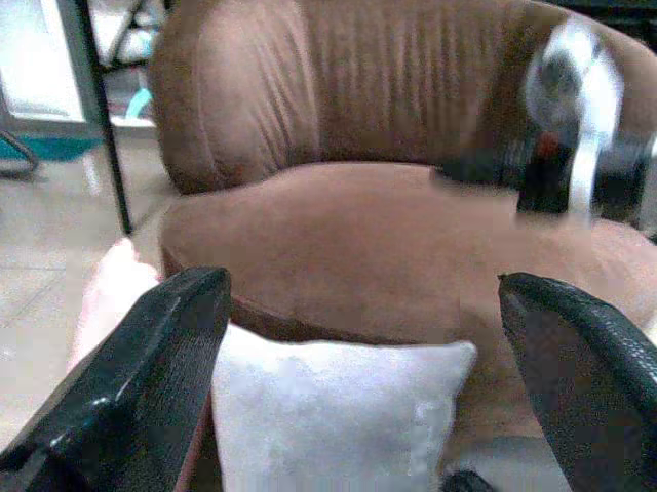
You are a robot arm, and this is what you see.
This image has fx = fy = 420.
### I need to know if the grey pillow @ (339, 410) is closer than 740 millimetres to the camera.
yes

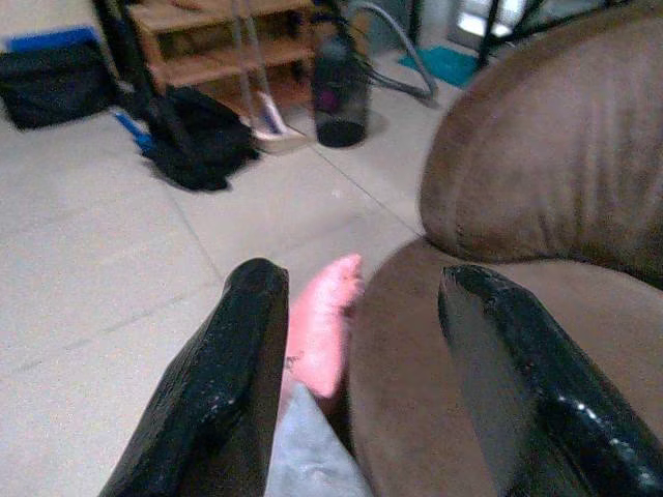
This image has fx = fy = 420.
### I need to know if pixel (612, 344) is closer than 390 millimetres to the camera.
no

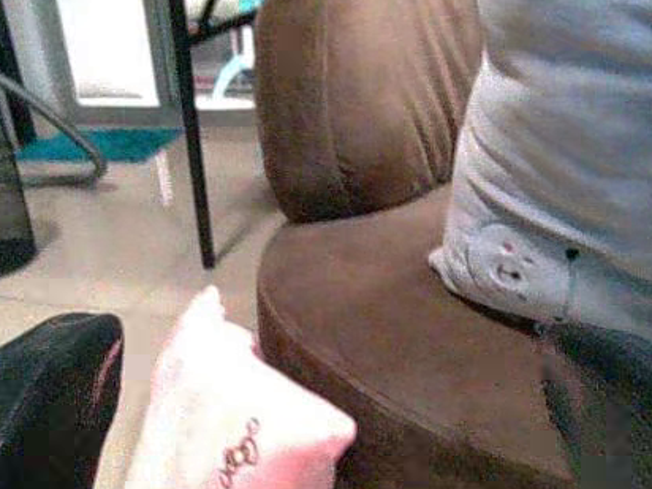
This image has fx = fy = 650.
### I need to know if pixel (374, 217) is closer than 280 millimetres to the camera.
no

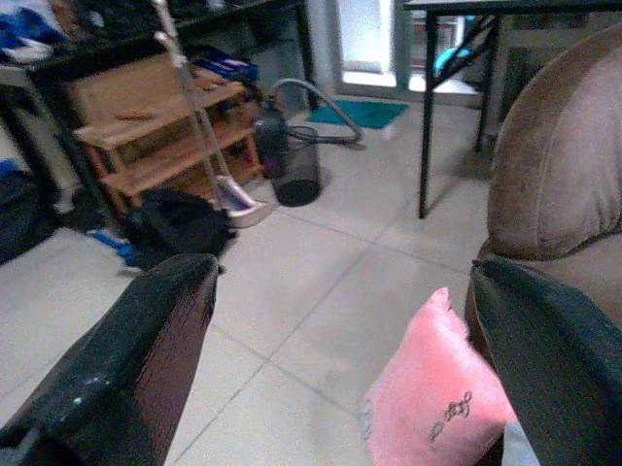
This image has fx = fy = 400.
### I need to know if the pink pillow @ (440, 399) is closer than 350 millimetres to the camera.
no

